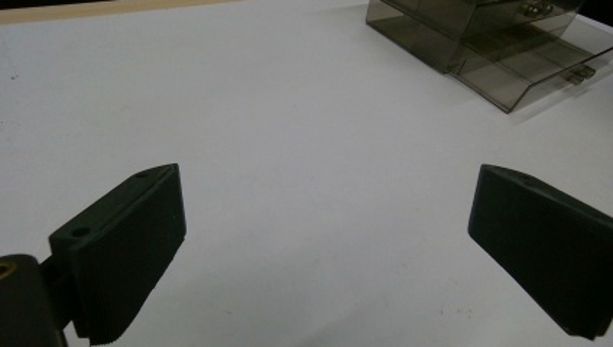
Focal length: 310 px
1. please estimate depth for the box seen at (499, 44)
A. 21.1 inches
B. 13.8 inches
B. 13.8 inches
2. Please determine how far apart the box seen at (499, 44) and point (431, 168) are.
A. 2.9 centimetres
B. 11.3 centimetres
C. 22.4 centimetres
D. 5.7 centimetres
C. 22.4 centimetres
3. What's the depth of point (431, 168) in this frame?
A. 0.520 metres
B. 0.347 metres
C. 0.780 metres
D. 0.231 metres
D. 0.231 metres
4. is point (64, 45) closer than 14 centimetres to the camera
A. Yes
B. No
B. No
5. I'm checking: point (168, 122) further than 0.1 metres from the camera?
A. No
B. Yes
B. Yes
